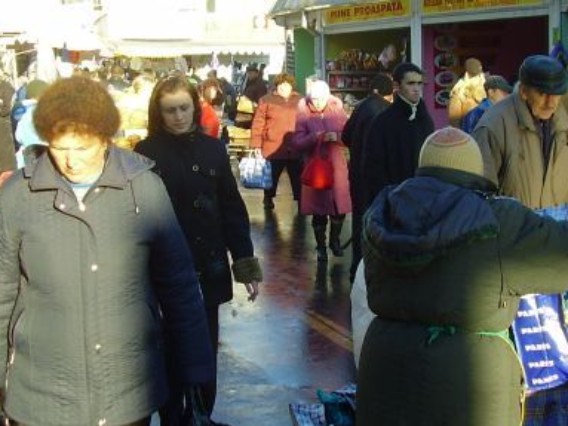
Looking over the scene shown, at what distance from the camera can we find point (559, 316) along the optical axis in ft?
12.8

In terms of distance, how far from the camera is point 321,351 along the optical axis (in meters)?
7.24

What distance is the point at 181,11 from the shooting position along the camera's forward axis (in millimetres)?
49968

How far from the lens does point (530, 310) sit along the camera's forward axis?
3843mm

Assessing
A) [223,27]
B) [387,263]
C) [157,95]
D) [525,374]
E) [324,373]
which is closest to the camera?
[387,263]

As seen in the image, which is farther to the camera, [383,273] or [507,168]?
[507,168]

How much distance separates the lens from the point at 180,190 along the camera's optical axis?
485 centimetres

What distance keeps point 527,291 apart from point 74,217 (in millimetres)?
1515

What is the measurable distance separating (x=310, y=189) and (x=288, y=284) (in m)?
1.25

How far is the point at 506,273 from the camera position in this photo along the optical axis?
309cm

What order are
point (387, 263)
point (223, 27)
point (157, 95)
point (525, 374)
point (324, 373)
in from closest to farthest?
point (387, 263)
point (525, 374)
point (157, 95)
point (324, 373)
point (223, 27)

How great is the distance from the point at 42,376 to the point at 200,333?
0.60 m

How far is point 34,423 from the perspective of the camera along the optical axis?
3.50m

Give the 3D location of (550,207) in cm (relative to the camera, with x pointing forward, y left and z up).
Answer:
(520, -137, 3)

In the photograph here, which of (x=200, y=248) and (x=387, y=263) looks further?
(x=200, y=248)

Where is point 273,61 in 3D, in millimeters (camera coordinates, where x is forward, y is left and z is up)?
(39700, 409, 5940)

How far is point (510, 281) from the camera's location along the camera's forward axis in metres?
3.09

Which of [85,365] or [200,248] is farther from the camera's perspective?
[200,248]

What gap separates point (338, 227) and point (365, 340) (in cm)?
709

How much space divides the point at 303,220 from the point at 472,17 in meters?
4.59

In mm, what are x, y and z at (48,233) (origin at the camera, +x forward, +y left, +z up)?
(3471, 798, -69)

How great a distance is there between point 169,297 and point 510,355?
1.25 metres

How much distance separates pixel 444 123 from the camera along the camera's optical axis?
17.4m
